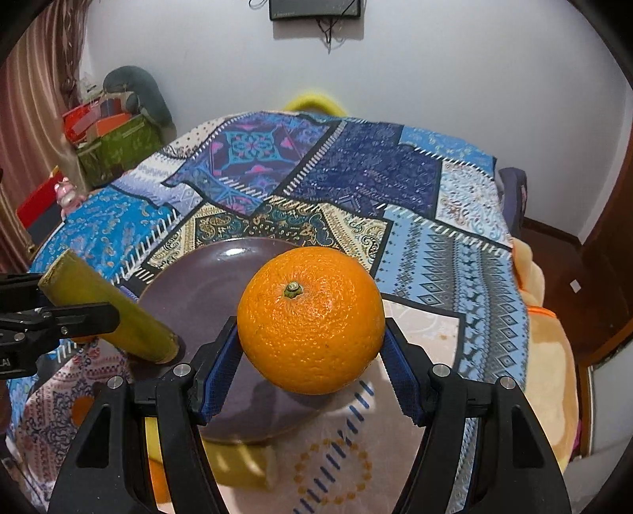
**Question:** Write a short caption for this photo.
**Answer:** Robot gripper holding an orange

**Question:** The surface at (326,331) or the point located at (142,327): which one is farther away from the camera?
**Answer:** the point located at (142,327)

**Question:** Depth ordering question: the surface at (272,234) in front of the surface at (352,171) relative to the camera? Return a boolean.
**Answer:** true

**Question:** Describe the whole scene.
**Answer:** A black two-fingered gripper with blue pads holds an orange above a table or bed covered with a blue patchwork-patterned cloth. A dark plate and yellowish cylindrical objects are on the cloth, with another gripper reaching in from the left. Behind are a pale wall, a curtain and a pile of colourful items on the left, and a dark floor on the right.

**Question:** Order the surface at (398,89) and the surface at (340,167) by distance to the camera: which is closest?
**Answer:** the surface at (340,167)

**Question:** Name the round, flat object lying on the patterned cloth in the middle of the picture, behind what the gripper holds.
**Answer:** A dark purplish plate

